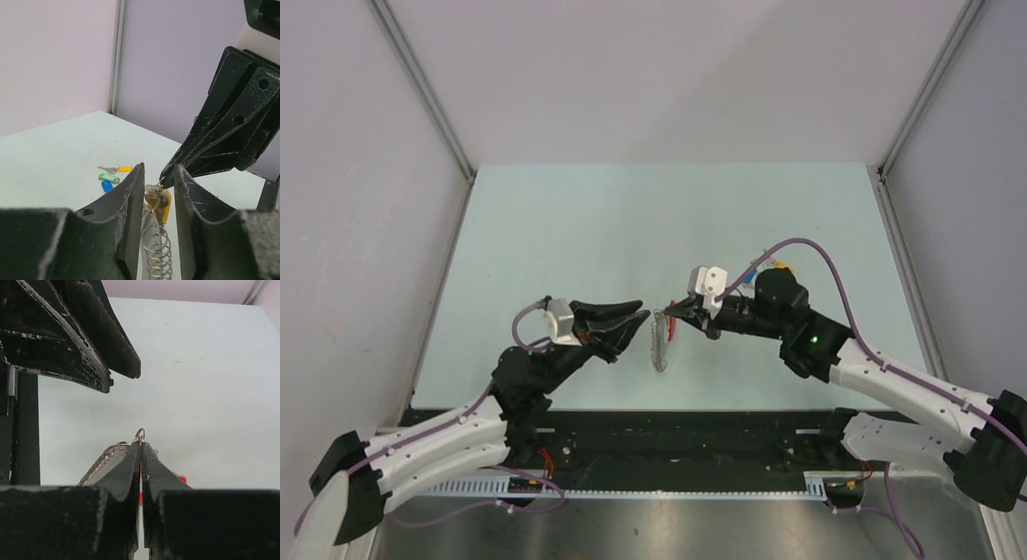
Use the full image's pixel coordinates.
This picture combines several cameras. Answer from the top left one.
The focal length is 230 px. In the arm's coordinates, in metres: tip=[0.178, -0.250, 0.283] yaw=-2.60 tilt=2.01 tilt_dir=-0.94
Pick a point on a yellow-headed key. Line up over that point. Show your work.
Yellow-headed key: at (165, 205)
Where the gripper would land: (144, 240)
Gap right in the picture ≈ 0.014 m
Gap up in the picture ≈ 0.021 m
Picture right, in the arm's axes = (cos(yaw), sin(yaw)) = (cos(-2.60), sin(-2.60)) = (-0.857, -0.516)
Picture up, in the arm's axes = (-sin(yaw), cos(yaw)) = (0.516, -0.857)
Move = gap right · picture right + gap up · picture up = 0.014 · (-0.857, -0.516) + 0.021 · (0.516, -0.857) = (-0.001, -0.025) m
Target = tip + move = (0.178, -0.250) + (-0.001, -0.025) = (0.177, -0.275) m
Length of the move = √((-0.001)² + (-0.025)²) = 0.025 m
Lined up already (within 0.02 m)? 0.025 ≥ 0.02, so no
